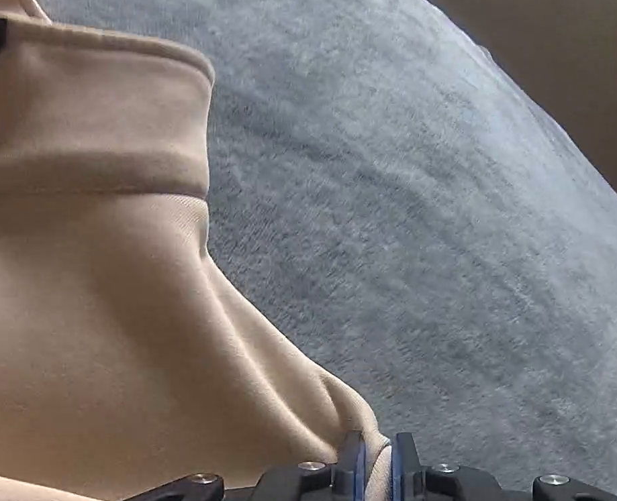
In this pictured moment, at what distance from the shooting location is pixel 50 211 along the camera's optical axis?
112 mm

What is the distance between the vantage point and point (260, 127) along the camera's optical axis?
225mm

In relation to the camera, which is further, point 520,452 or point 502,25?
point 502,25

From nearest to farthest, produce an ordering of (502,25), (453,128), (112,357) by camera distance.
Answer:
(112,357), (453,128), (502,25)

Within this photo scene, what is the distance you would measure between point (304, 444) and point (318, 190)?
4.95 inches

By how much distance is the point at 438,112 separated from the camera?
35.3 cm

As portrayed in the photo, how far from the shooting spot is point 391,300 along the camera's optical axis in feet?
0.69

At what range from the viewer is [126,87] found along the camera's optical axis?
0.446ft

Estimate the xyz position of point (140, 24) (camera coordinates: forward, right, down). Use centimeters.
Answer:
(21.9, -8.4, -11.2)

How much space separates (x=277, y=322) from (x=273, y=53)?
0.17 metres

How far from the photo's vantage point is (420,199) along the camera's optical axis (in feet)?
0.88

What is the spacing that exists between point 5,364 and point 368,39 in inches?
13.35

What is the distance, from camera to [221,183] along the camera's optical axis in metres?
0.19

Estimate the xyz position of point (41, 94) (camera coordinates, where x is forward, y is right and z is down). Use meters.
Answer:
(0.120, -0.074, -0.045)

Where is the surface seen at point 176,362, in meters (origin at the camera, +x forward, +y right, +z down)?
(0.119, -0.033, 0.027)

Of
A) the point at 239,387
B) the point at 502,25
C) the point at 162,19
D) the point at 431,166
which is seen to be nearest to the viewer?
the point at 239,387

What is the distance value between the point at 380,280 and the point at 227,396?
0.363 feet

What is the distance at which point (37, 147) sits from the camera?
0.11 m

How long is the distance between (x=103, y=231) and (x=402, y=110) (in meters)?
0.25

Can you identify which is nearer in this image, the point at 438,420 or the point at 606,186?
the point at 438,420

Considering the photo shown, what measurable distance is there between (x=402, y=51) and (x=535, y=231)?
17.9 centimetres

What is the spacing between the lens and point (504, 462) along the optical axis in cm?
19.6

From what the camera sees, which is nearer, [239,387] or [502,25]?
[239,387]
